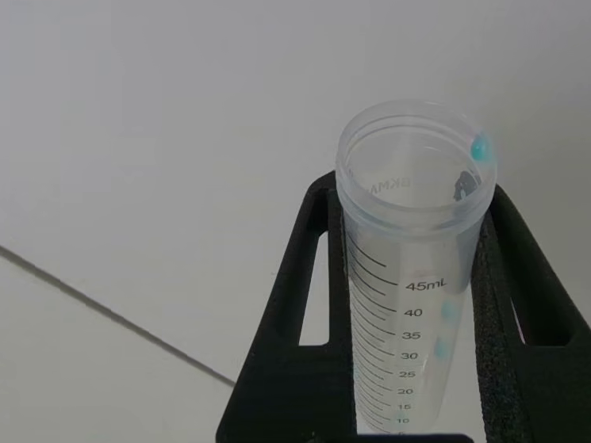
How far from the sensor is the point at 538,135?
329mm

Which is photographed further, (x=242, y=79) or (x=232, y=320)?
(x=232, y=320)

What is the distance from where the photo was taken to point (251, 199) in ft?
0.982

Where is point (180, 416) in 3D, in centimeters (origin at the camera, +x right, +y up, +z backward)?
(-6.9, -12.0, -32.9)

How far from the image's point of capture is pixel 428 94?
1.001 ft

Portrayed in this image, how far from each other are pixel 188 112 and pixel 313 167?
0.076 m

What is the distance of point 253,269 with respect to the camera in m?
0.311

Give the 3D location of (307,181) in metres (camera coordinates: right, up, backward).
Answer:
(0.008, 0.024, -0.302)

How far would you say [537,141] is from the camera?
33.0 centimetres

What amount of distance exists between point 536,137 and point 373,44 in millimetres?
133

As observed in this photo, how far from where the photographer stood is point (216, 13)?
270 millimetres

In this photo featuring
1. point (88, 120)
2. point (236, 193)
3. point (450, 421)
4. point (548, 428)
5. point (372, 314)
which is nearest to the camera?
point (548, 428)

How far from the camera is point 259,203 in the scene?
301mm

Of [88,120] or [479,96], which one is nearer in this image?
[88,120]

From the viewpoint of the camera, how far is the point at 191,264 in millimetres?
302

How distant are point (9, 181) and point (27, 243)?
3.3 centimetres

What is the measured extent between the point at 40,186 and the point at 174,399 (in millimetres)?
146

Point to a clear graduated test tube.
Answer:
[404,304]
